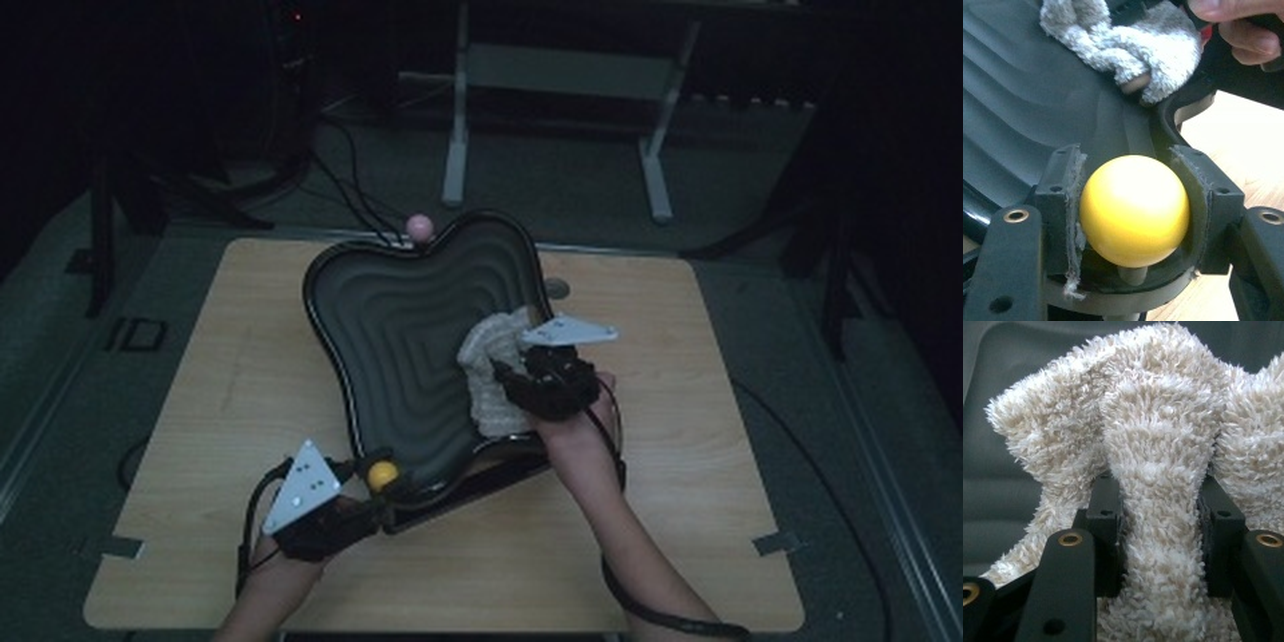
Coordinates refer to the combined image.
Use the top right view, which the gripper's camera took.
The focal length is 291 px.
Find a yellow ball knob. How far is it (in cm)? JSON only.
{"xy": [1134, 208], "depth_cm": 7.9}
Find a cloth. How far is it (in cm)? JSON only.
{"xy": [1131, 40], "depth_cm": 19.2}
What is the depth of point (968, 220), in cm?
8.7
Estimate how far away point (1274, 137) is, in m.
0.41
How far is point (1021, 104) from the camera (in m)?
0.16
